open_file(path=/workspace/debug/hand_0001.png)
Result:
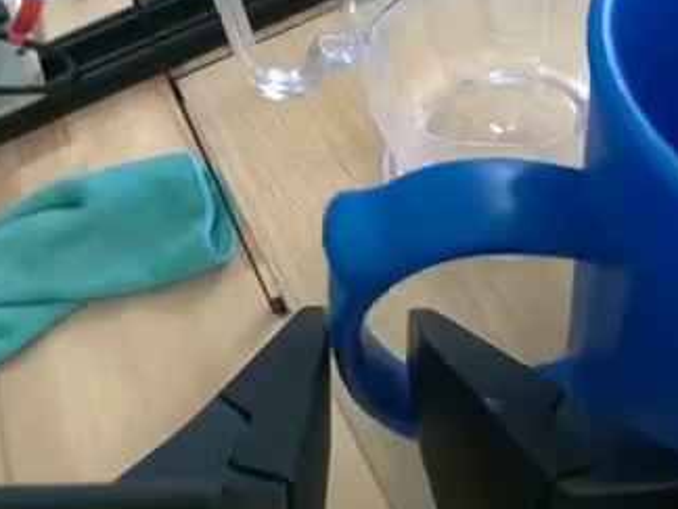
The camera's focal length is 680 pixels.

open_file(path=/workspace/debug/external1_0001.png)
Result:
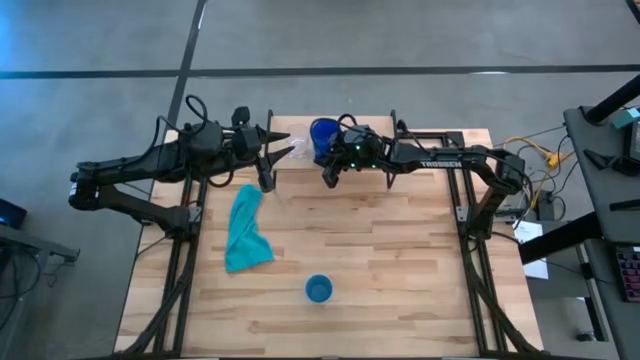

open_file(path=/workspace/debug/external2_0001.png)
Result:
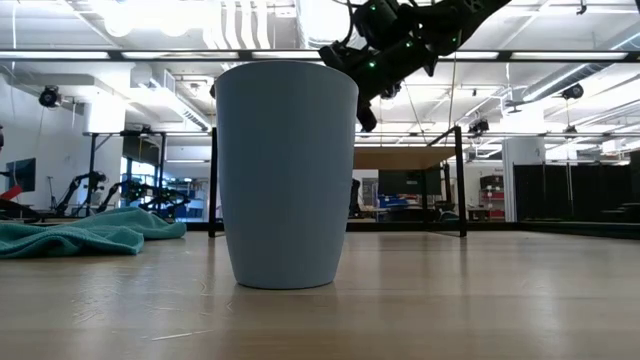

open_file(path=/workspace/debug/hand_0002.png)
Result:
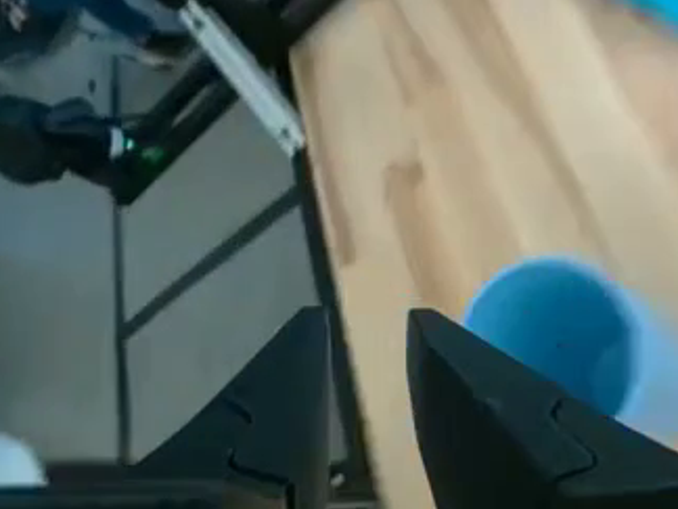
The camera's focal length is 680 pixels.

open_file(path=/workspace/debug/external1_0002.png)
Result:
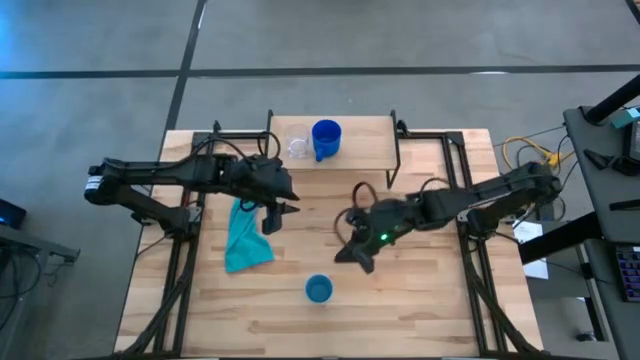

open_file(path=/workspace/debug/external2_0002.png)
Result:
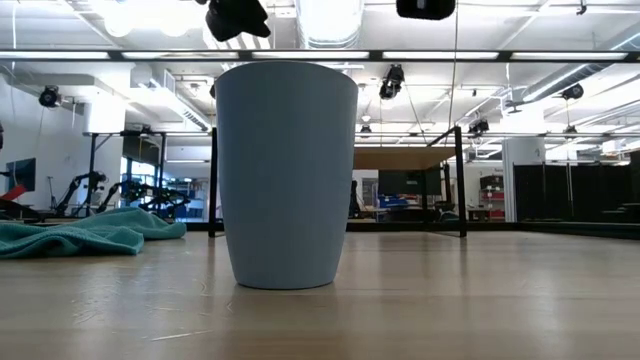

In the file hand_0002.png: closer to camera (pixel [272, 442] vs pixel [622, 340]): Pixel [272, 442].
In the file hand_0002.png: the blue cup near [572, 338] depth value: 32.2 cm.
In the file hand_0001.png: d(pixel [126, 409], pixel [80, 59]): 29.3 cm.
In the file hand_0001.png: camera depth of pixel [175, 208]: 37.0 cm.
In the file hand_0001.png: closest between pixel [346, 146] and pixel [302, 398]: Pixel [302, 398].
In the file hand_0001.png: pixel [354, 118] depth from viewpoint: 42.3 cm.
